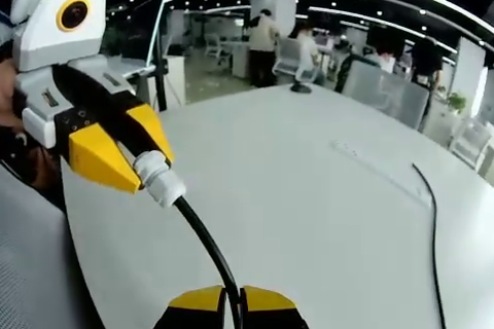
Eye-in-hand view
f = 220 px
Before the grasp: does the gland fit within a 1.3 inches grip aperture? Answer yes or no. -> yes
